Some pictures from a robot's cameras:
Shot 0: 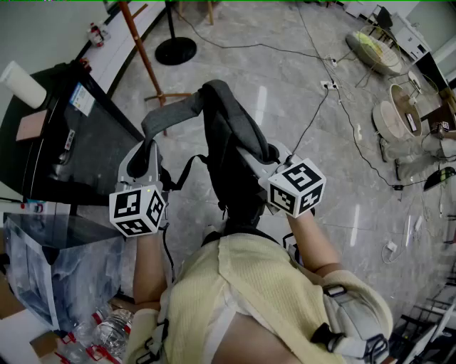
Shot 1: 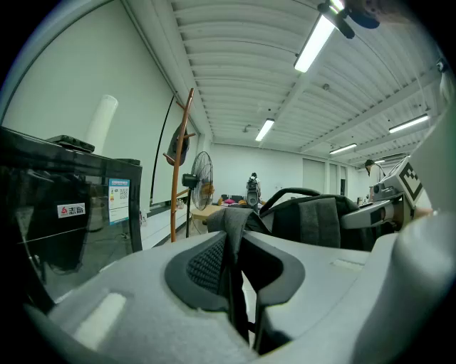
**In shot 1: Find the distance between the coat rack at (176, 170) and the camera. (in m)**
0.64 meters

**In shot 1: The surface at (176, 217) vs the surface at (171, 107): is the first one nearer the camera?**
no

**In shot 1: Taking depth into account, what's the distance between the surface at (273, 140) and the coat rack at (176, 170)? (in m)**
3.82 meters

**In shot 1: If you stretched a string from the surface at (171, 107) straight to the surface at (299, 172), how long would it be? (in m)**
4.84 meters

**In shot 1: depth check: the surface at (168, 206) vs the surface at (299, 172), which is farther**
the surface at (299, 172)

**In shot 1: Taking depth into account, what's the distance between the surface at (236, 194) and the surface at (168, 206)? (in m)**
2.46 meters

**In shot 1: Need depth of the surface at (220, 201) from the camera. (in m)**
3.73 meters

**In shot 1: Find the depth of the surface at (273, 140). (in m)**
3.62 meters

